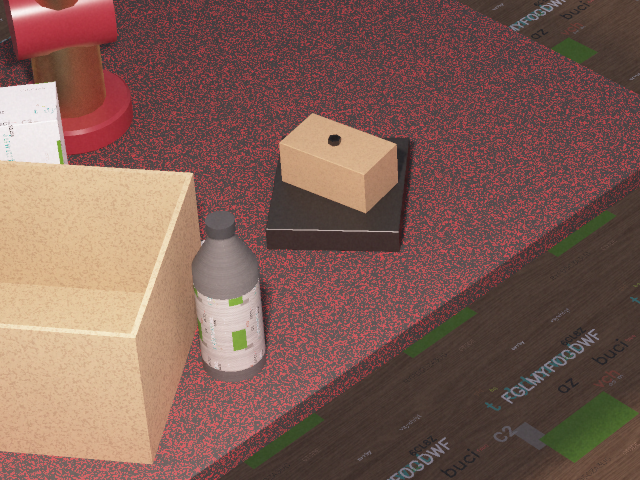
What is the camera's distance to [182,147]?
276.4 cm

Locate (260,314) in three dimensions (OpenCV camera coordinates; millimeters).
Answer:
(-61, 77, 2418)

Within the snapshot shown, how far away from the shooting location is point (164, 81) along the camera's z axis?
2.87 metres

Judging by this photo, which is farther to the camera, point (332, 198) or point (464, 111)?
point (464, 111)

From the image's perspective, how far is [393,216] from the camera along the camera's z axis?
2596mm

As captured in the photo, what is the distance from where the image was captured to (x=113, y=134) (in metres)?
2.77

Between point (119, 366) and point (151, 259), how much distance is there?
0.881ft

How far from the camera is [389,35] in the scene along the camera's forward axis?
2.92m

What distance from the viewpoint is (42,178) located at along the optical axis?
97.57 inches

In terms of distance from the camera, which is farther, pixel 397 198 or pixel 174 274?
pixel 397 198

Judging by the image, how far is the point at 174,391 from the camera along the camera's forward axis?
2.43 meters

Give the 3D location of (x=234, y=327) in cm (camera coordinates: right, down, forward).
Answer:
(-8.7, 8.9, 239.7)

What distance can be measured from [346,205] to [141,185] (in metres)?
0.27

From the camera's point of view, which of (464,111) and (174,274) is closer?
(174,274)

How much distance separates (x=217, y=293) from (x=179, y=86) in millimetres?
553

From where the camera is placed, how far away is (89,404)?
231.7 centimetres

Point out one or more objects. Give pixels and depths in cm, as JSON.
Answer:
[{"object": "box", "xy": [340, 166], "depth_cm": 258.2}]

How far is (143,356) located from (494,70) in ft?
2.47
